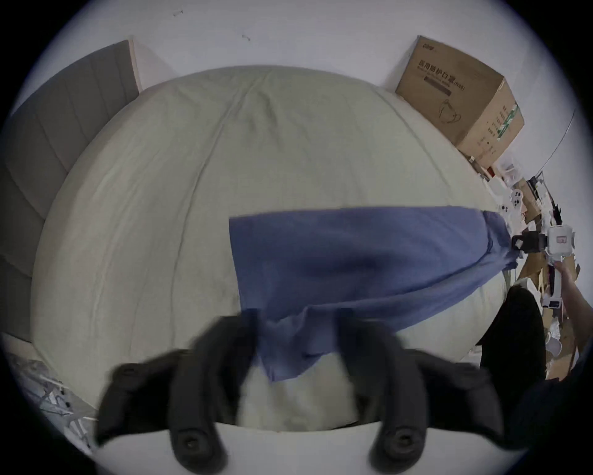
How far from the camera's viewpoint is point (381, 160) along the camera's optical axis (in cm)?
27.8

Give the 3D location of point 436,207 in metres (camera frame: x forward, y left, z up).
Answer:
(0.246, -0.249, 0.055)

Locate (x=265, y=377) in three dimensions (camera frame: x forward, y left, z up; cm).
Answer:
(12.1, 2.8, -12.1)

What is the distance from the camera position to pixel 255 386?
116 mm

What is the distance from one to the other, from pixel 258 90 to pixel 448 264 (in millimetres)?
586

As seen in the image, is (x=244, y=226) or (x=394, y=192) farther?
(x=394, y=192)

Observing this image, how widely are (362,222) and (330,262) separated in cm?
7.2

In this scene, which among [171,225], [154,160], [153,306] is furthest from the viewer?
[154,160]

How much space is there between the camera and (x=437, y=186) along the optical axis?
0.29 m

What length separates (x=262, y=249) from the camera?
6.42 inches

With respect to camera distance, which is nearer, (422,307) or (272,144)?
(422,307)

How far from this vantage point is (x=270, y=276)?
15.4 cm

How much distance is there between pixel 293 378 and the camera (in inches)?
4.84

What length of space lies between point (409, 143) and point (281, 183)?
1.247ft

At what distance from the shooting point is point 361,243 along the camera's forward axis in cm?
18.3

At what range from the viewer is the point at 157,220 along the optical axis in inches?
6.58

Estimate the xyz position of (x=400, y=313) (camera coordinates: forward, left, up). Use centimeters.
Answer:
(16.2, -11.6, -8.3)

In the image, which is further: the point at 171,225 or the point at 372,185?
the point at 372,185

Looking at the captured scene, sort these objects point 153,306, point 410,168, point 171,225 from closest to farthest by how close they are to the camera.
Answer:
1. point 153,306
2. point 171,225
3. point 410,168

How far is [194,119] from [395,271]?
0.44 metres

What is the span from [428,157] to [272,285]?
481 mm

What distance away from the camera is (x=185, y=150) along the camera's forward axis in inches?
8.77
